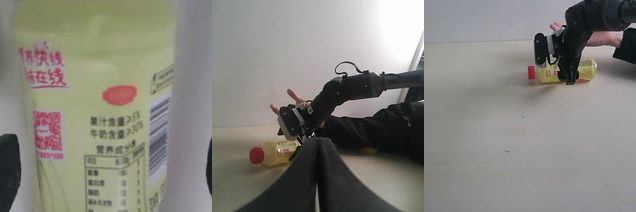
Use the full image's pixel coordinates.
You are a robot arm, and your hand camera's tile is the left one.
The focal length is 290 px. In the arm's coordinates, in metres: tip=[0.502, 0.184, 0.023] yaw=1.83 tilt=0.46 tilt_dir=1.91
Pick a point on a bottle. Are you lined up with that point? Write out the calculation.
Bottle: at (96, 109)
Where the gripper would land: (111, 152)
Error right in the image: about -0.012 m
Error up in the image: about 0.026 m
Image right, in the arm's axes = (cos(yaw), sin(yaw)) = (cos(1.83), sin(1.83)) = (-0.256, 0.967)
Image up, in the arm's axes = (-sin(yaw), cos(yaw)) = (-0.967, -0.256)
Move = error right * image right + error up * image up = -0.012 * (-0.256, 0.967) + 0.026 * (-0.967, -0.256) = (-0.022, -0.018) m
Goal = tip + move = (0.502, 0.184) + (-0.022, -0.018) = (0.480, 0.166) m
Distance to move = sqrt((-0.022)^2 + (-0.018)^2) = 0.028 m
Lined up (within 0.02 m)? 0.028 >= 0.02, so no
